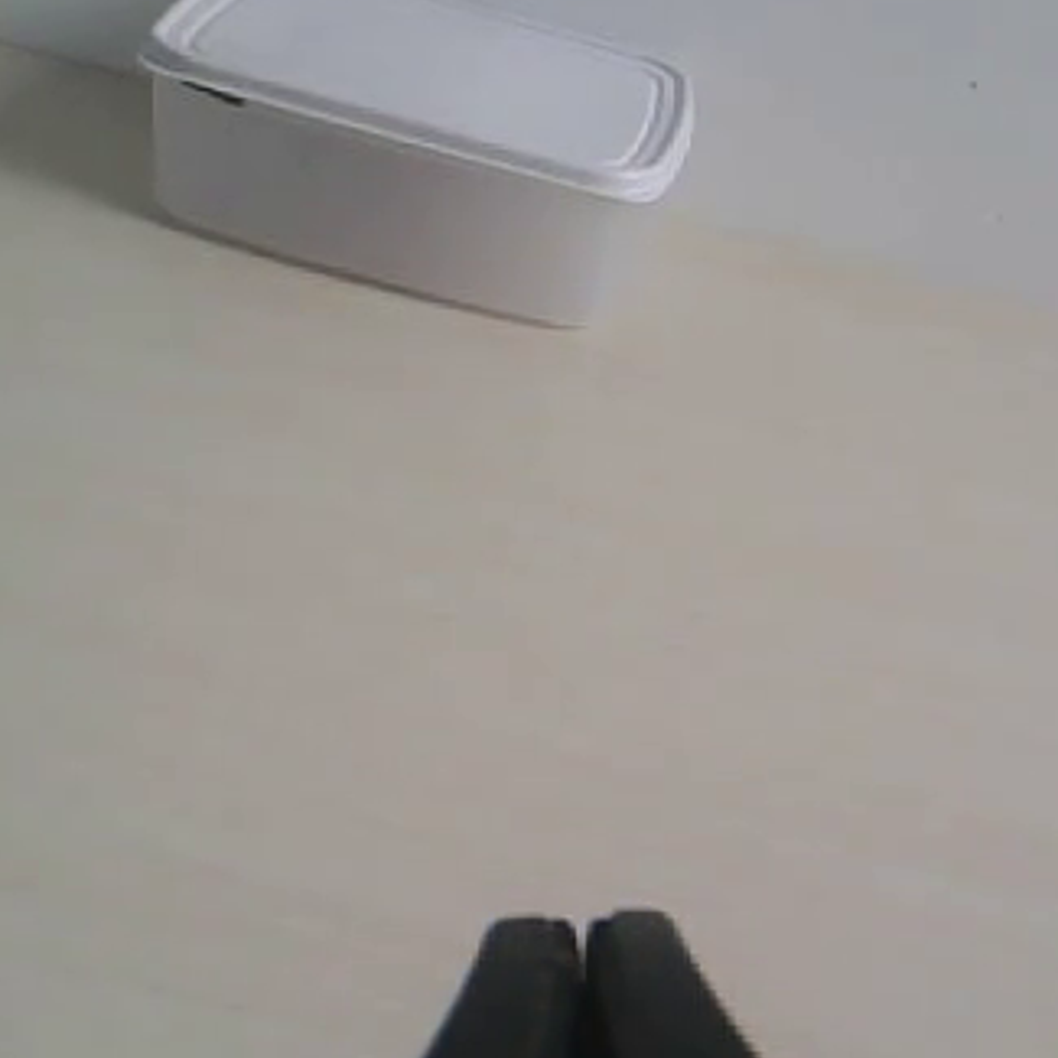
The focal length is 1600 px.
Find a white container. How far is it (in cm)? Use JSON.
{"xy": [405, 138], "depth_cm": 53.2}
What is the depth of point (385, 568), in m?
0.444
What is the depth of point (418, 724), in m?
0.398
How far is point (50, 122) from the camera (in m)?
0.616
